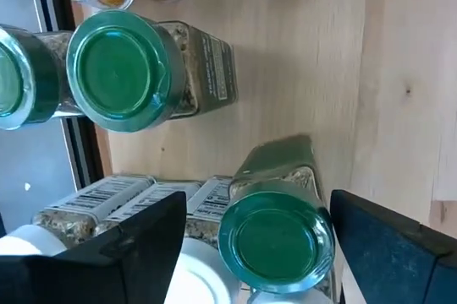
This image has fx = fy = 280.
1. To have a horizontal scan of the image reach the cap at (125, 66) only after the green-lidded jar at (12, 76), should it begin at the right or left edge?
Left.
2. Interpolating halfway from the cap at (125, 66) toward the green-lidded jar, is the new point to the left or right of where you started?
Left.
